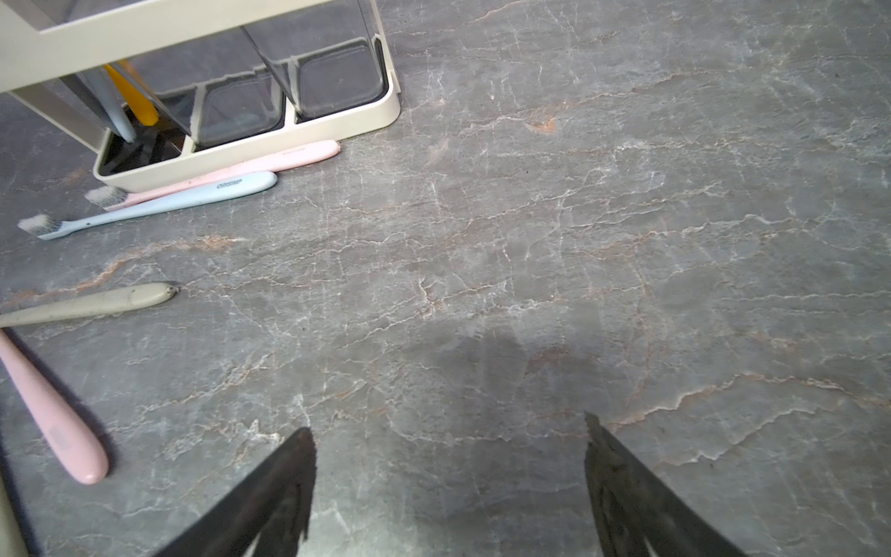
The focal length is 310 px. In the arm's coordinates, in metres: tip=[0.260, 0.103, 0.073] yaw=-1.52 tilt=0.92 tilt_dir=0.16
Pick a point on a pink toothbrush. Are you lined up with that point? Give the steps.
Pink toothbrush: pixel (106, 196)
Where the gripper would land, going straight down: (466, 444)
Error right in the picture ≈ -0.258 m
Error up in the picture ≈ 0.144 m
Picture right, in the arm's axes = (cos(yaw), sin(yaw)) = (cos(-1.52), sin(-1.52)) = (0.051, -0.999)
Picture up, in the arm's axes = (-sin(yaw), cos(yaw)) = (0.999, 0.051)
Move = error right * picture right + error up * picture up = -0.258 * (0.051, -0.999) + 0.144 * (0.999, 0.051) = (0.131, 0.265) m
Goal = tip + move = (0.260, 0.103) + (0.131, 0.265) = (0.391, 0.368) m
Length of the move = sqrt(0.131^2 + 0.265^2) = 0.296 m
Lined up (within 0.02 m)? 0.296 >= 0.02, so no
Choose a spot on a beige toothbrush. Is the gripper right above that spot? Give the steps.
Beige toothbrush: pixel (137, 296)
Where the gripper would land, going straight down: (466, 444)
Error right in the picture ≈ -0.206 m
Error up in the picture ≈ 0.073 m
Picture right, in the arm's axes = (cos(yaw), sin(yaw)) = (cos(-1.52), sin(-1.52)) = (0.051, -0.999)
Picture up, in the arm's axes = (-sin(yaw), cos(yaw)) = (0.999, 0.051)
Move = error right * picture right + error up * picture up = -0.206 * (0.051, -0.999) + 0.073 * (0.999, 0.051) = (0.062, 0.210) m
Goal = tip + move = (0.260, 0.103) + (0.062, 0.210) = (0.322, 0.313) m
Length of the move = sqrt(0.062^2 + 0.210^2) = 0.219 m
Lined up (within 0.02 m)? 0.219 >= 0.02, so no
